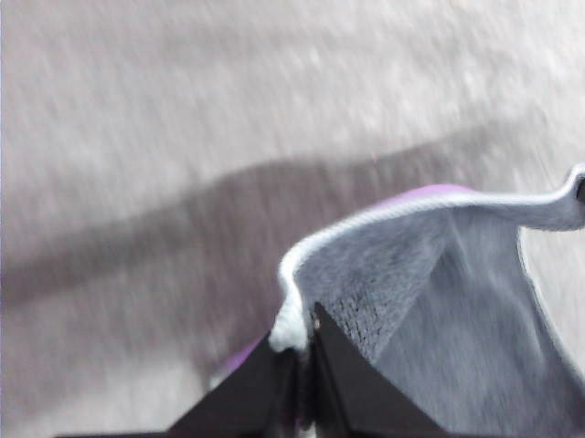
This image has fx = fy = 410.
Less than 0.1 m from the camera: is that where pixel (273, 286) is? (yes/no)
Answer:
no
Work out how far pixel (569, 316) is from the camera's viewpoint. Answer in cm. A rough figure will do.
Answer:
31 cm or so.
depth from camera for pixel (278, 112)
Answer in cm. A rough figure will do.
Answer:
Around 20 cm.
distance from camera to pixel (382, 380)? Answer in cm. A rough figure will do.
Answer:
The depth is 8 cm.
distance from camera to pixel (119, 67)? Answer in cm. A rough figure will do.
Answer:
16 cm, roughly.
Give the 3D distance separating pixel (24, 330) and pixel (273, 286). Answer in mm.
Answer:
They're about 90 mm apart.
